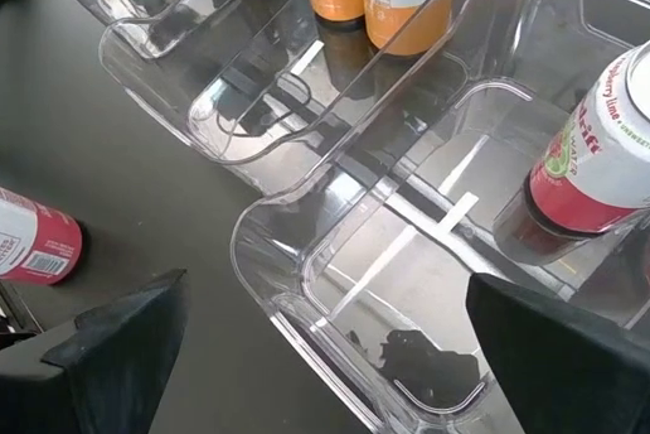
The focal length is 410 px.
end effector lateral offset to the orange can located at (x=335, y=6)	right 0.026 m
TCP to the orange can located at (x=335, y=6) along tool axis	0.288 m
EE vertical move in image to aim at the orange can located at (x=335, y=6)	up
